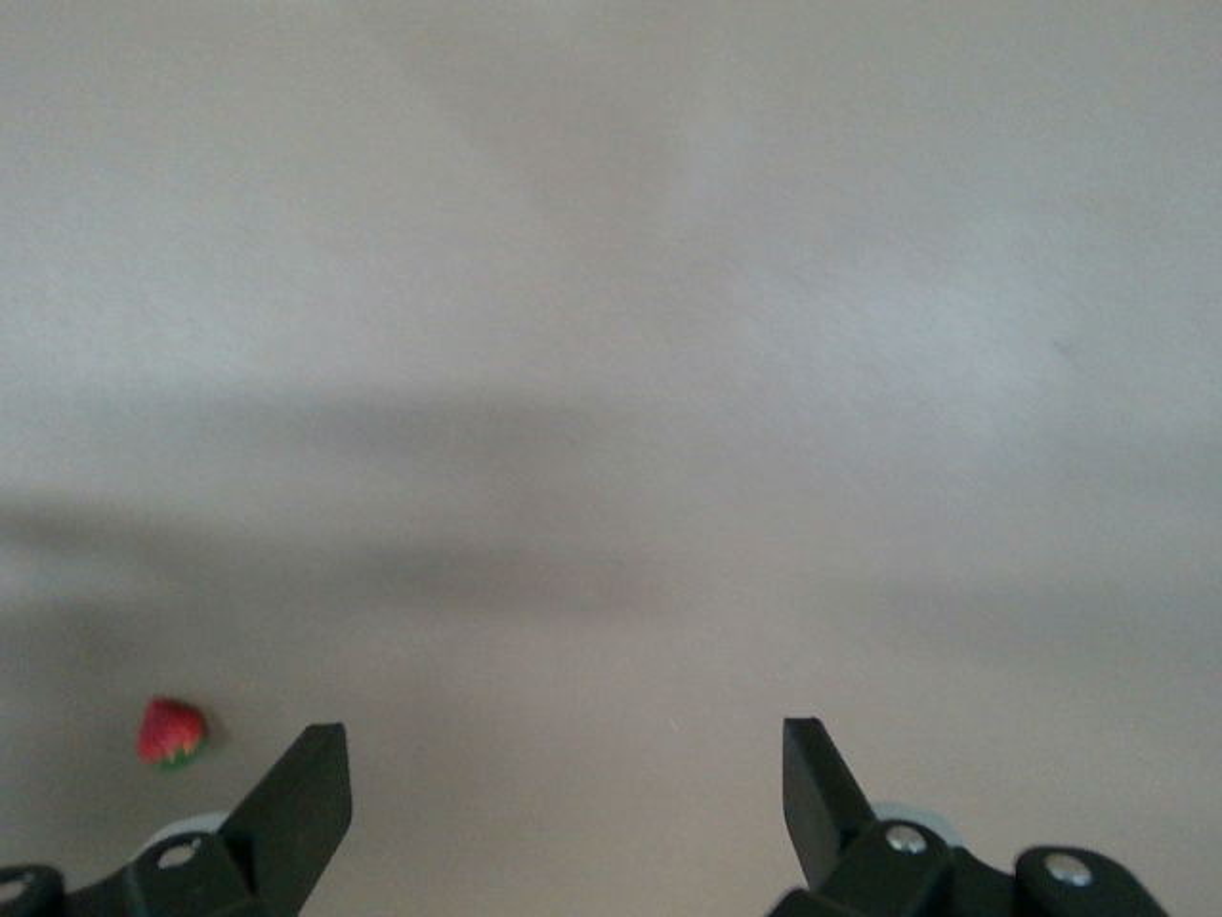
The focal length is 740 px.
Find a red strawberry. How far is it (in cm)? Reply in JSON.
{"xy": [172, 730], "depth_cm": 40.5}
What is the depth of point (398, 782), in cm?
41.2
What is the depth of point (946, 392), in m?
0.368
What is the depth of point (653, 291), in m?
0.371
